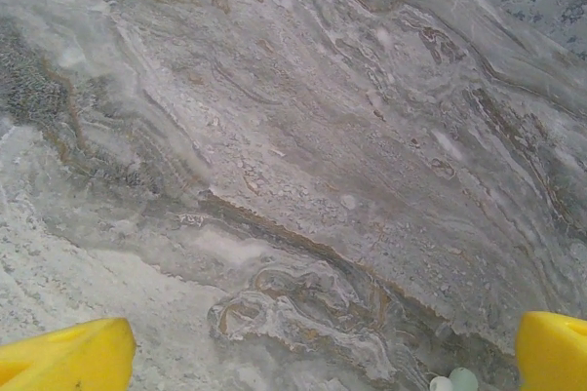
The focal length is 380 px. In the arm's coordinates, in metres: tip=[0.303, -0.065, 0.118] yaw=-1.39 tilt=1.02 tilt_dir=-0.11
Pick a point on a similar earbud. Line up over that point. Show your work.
Similar earbud: pixel (455, 387)
Spot straight below the gripper: (226, 368)
Offset right in the picture: about 0.132 m
Offset up in the picture: about -0.006 m
Picture right, in the arm's axes = (cos(yaw), sin(yaw)) = (cos(-1.39), sin(-1.39)) = (0.180, -0.984)
Picture up, in the arm's axes = (-sin(yaw), cos(yaw)) = (0.984, 0.180)
Move = offset right * picture right + offset up * picture up = 0.132 * (0.180, -0.984) + (-0.006) * (0.984, 0.180) = (0.018, -0.131) m
Target = tip + move = (0.303, -0.065) + (0.018, -0.131) = (0.321, -0.196) m
Distance to move = sqrt(0.018^2 + (-0.131)^2) = 0.132 m
Lined up before moving (within 0.02 m)? 0.132 >= 0.02, so no
